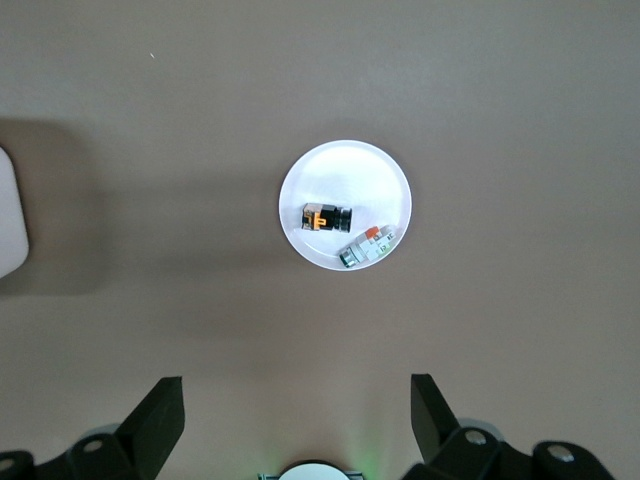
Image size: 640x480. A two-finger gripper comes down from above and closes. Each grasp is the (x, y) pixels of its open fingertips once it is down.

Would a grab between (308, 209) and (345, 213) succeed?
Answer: No

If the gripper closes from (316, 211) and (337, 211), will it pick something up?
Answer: No

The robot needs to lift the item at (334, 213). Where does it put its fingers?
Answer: [[325, 232], [328, 197]]

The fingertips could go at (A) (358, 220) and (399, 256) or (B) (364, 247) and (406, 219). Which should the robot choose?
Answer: A

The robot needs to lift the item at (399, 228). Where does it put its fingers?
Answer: [[354, 227], [389, 260]]

